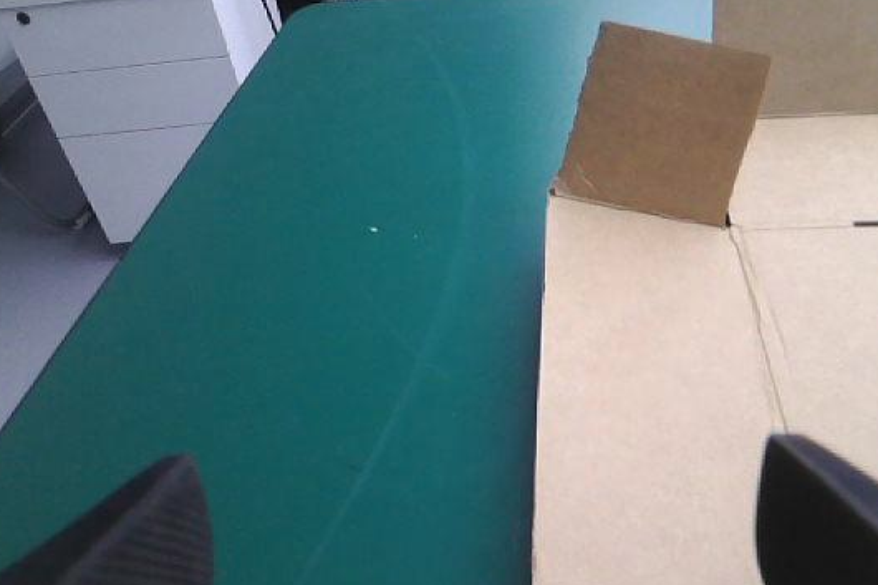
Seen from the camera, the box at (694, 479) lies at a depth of 0.323 metres.
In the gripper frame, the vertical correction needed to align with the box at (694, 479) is 0.112 metres down.
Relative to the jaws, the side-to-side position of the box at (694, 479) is 0.087 metres right.
